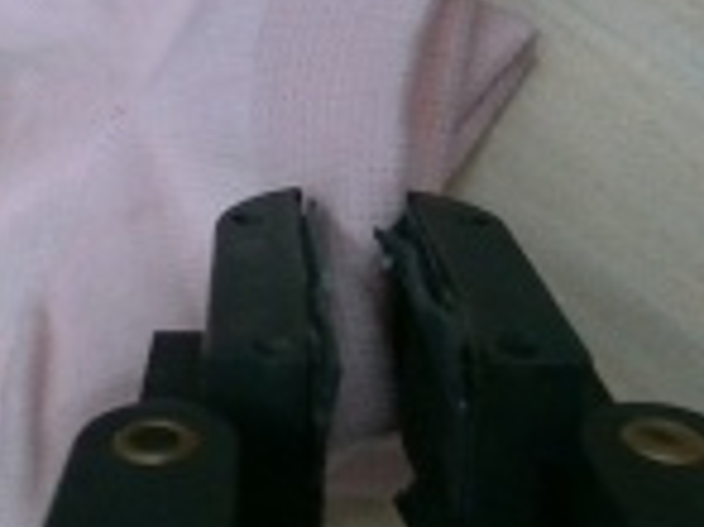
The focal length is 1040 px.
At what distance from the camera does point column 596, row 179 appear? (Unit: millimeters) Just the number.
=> 126
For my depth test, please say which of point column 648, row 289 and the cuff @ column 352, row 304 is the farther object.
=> point column 648, row 289
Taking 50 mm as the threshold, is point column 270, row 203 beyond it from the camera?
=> Yep.
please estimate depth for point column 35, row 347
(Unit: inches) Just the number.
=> 4.0
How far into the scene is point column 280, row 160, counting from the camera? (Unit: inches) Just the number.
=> 3.9
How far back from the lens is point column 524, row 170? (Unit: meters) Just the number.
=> 0.128
